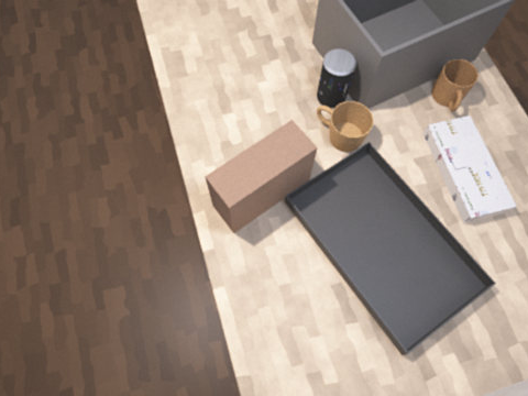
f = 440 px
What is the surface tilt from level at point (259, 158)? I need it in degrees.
0
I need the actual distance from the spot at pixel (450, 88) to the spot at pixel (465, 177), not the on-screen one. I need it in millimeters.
196
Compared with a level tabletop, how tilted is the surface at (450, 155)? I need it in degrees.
1
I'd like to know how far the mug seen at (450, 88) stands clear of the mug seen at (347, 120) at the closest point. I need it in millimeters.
184
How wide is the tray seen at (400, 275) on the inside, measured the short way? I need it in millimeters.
206
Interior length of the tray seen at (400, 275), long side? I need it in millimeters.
348
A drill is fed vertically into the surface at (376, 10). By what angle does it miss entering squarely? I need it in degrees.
89
